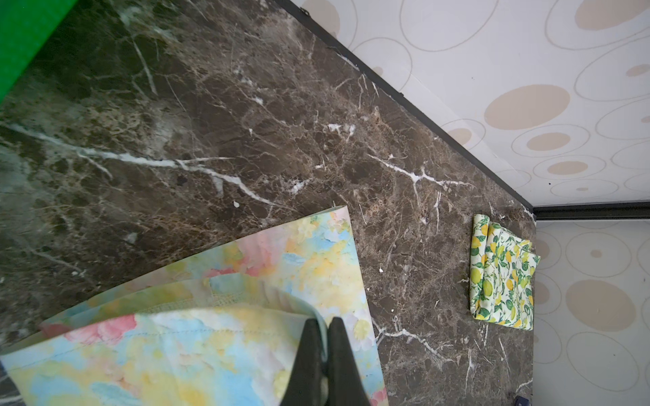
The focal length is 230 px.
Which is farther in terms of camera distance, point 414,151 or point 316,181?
point 414,151

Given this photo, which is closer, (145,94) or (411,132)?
(145,94)

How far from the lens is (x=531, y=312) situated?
0.493m

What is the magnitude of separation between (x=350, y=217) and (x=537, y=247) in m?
0.689

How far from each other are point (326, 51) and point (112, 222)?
28.3 cm

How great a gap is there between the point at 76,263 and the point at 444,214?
456mm

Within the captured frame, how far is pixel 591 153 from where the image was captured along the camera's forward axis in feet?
1.390

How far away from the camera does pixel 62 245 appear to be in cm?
16.1

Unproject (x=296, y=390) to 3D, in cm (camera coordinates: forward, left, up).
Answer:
(6.2, 0.7, -4.7)

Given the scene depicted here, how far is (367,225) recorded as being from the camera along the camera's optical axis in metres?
0.307

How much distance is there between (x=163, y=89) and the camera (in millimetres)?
199

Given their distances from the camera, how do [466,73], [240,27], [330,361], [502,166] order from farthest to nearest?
[502,166] > [466,73] > [240,27] > [330,361]

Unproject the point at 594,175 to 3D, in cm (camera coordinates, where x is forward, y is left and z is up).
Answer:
(47.8, -57.0, 5.5)

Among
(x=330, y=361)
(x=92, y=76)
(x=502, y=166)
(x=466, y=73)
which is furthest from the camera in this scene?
(x=502, y=166)

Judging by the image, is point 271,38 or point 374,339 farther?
point 374,339

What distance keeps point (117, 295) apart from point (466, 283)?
49.1 centimetres

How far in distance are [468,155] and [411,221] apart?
0.781 feet

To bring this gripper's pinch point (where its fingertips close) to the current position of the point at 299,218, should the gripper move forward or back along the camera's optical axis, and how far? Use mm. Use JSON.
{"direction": "forward", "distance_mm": 163}

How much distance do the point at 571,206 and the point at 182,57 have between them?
0.886 metres

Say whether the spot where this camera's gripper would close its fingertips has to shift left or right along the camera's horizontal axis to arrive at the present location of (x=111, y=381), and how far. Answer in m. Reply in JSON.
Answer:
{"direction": "left", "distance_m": 0.137}

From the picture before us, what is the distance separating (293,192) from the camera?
25.5 cm

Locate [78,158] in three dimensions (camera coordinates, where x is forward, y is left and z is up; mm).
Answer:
(169, 181, 31)

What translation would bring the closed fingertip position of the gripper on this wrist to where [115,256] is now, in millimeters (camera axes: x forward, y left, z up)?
(81, 159, 12)

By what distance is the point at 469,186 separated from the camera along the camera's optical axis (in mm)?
449

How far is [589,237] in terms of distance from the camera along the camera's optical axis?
577 millimetres

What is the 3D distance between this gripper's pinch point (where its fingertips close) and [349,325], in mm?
204

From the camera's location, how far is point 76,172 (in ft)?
0.549
